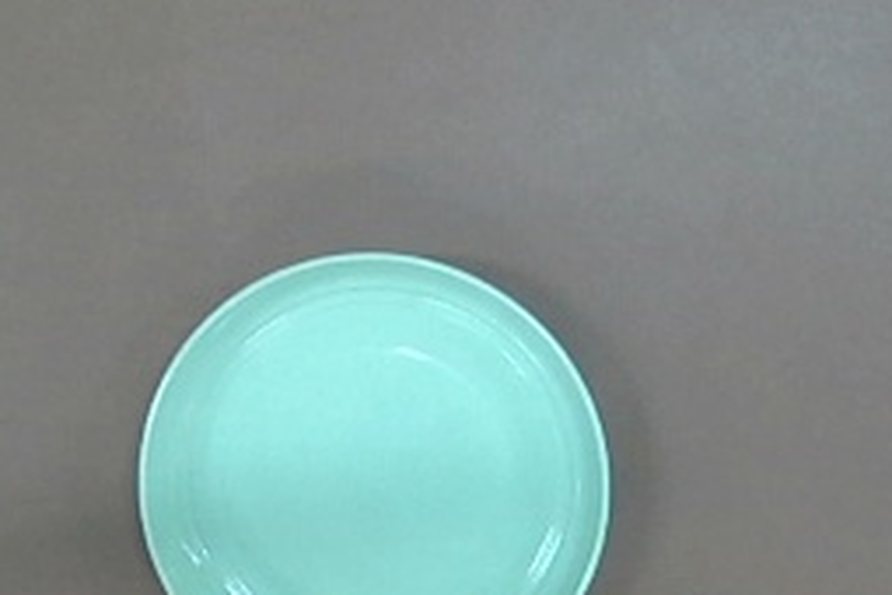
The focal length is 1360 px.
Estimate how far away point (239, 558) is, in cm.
59.5
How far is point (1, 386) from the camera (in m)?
0.59
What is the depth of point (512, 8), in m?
0.56
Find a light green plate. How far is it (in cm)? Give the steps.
Position in the image: (372, 477)
Edge pixels: (141, 486), (606, 486)
Span in pixels = 606 - 141 = 465 px
Real span: about 19.7 cm
Distance from the camera = focal length * real span / span in pixels = 1360 * 19.7 / 465 = 57.6 cm
